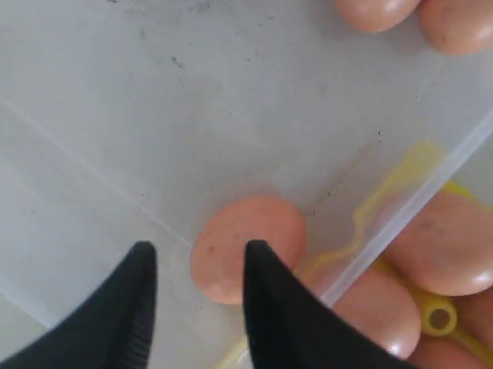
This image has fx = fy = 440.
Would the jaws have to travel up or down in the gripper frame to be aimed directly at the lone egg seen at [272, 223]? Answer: For pointing at the lone egg seen at [272, 223], the required vertical shift in the end effector's frame is down.
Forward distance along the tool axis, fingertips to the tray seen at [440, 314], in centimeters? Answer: 5.3 centimeters from the fingertips.
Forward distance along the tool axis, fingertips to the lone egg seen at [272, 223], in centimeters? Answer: 7.7 centimeters from the fingertips.
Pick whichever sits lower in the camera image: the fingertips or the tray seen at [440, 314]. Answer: The tray seen at [440, 314] is lower in the camera image.
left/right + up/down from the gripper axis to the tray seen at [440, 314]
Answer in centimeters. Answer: Aligning the claw with the tray seen at [440, 314] in the gripper frame takes 10.2 centimeters to the right and 5.8 centimeters down.
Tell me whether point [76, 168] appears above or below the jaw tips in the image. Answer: In the image, point [76, 168] is above the jaw tips.
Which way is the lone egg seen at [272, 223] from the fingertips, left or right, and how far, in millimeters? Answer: Approximately 33 millimeters to the right.
